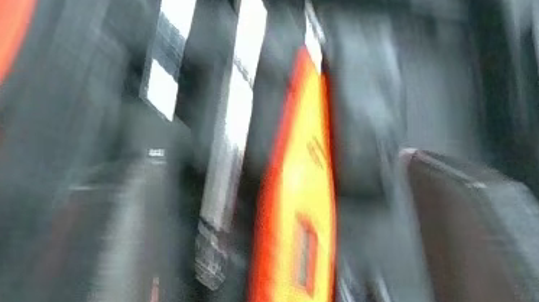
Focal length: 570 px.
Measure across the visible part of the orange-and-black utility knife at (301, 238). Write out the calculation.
Real size ≈ 2.0 cm
Edges: (256, 234), (334, 242)
Size in the image = √((334 − 256)² + (242 − 234)²) = 78 px
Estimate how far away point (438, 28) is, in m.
0.183
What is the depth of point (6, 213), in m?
0.135
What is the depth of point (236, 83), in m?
0.162
